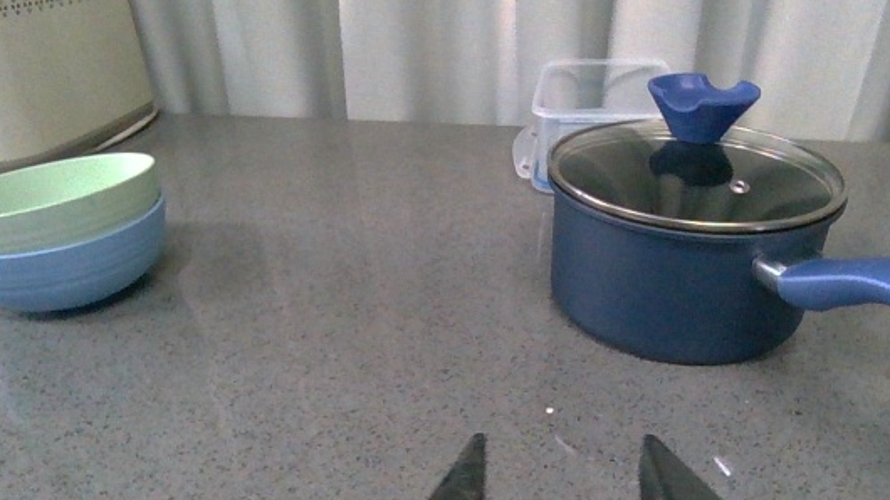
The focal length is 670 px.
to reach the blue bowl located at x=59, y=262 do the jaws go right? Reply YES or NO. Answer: NO
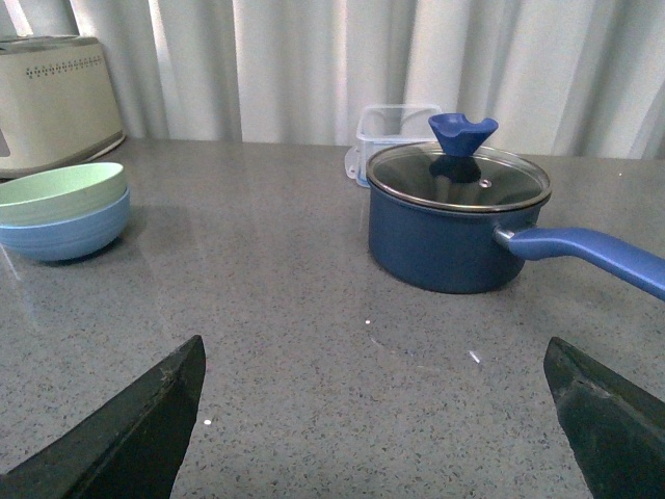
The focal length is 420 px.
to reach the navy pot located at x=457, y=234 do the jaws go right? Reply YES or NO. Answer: YES
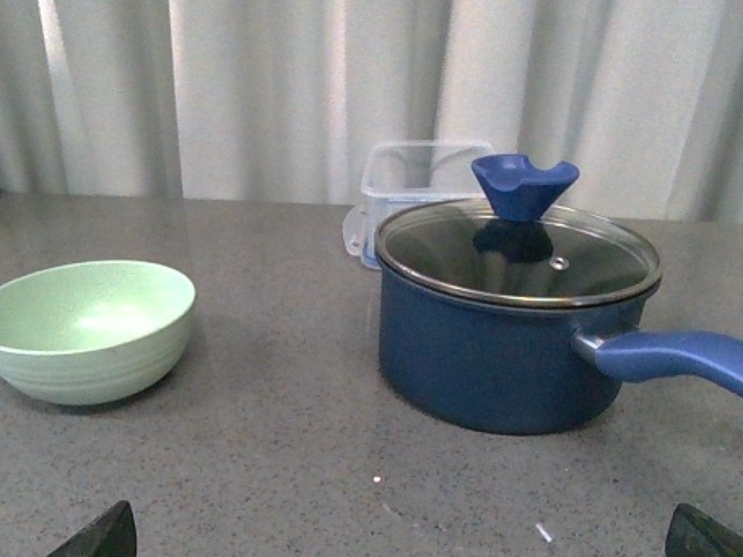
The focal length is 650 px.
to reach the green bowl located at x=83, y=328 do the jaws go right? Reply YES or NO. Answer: NO
